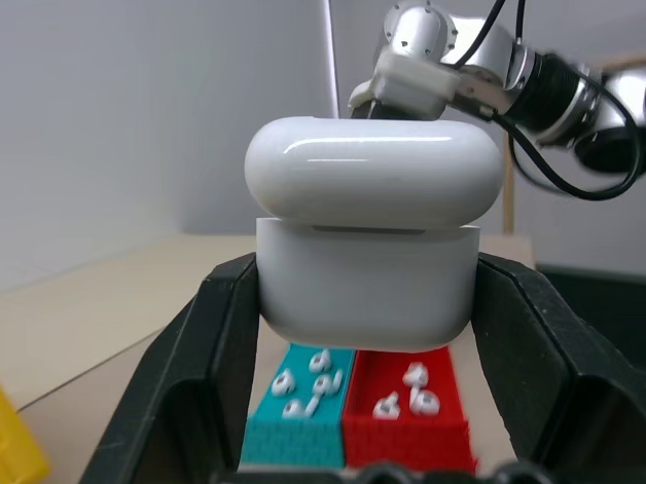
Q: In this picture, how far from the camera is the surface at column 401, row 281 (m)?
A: Approximately 0.085 m.
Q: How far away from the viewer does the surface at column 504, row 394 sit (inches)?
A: Approximately 3.0 in.
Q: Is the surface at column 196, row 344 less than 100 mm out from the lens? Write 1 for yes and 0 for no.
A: 1
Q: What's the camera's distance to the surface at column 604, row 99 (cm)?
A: Approximately 32.0 cm.
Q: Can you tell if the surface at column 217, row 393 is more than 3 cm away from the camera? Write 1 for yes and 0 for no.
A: 1
